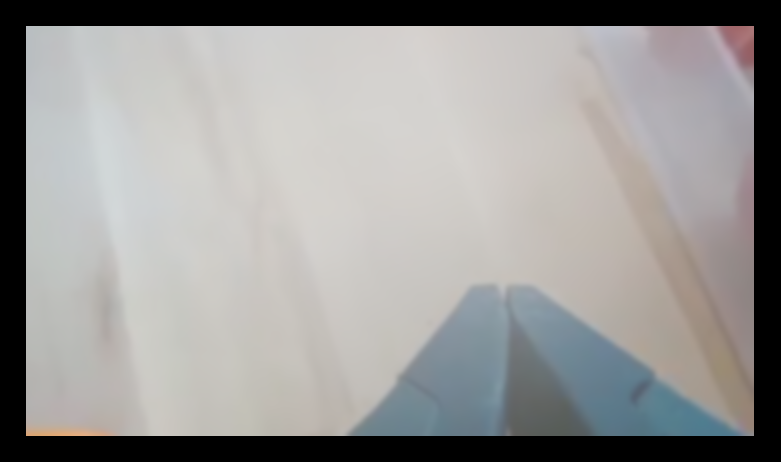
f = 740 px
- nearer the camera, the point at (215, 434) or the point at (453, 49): point at (215, 434)
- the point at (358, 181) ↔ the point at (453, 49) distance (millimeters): 55
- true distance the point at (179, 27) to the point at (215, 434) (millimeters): 114
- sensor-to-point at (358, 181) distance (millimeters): 199
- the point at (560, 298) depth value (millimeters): 192
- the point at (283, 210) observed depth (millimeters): 193
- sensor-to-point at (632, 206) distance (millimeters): 205
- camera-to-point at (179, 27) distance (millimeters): 212
